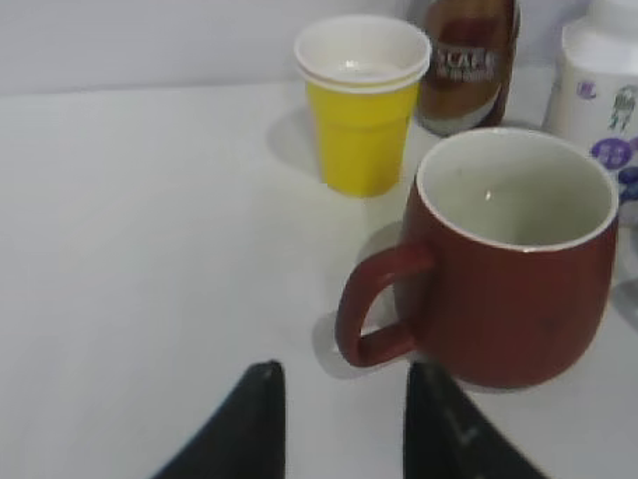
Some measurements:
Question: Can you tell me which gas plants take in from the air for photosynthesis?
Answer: Carbon dioxide

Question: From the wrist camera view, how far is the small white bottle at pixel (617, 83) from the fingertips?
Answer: Approximately 259 millimeters.

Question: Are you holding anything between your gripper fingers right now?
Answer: No, there is nothing held between my gripper fingers.

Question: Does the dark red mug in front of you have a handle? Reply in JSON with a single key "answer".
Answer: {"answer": "yes"}

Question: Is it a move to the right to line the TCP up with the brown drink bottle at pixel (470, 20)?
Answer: Yes

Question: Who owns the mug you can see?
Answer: I can't tell who owns the mug from this photo.

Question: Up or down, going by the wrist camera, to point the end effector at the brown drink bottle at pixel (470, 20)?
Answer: Shift up.

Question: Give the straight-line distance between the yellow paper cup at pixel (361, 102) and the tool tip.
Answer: Approximately 245 millimeters.

